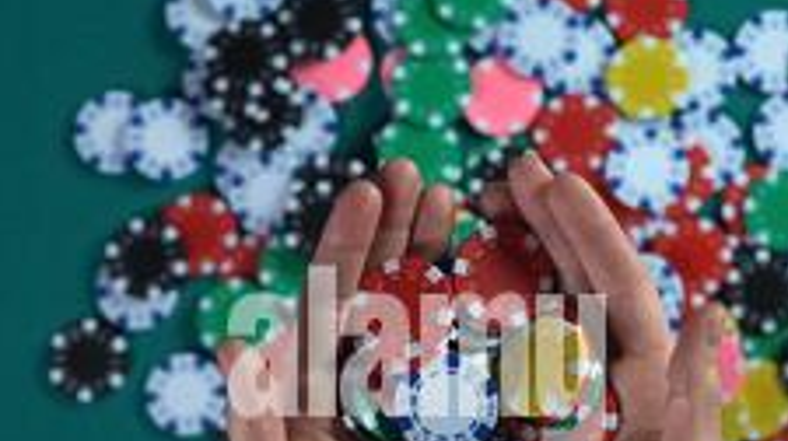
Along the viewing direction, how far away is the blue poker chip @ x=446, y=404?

96.4 centimeters, roughly.

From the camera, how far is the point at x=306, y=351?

Maybe 86.7 centimeters.

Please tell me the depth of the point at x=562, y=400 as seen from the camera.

Estimated at 96.4 centimeters.

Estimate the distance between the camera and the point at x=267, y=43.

Somewhere near 129.0 centimeters.

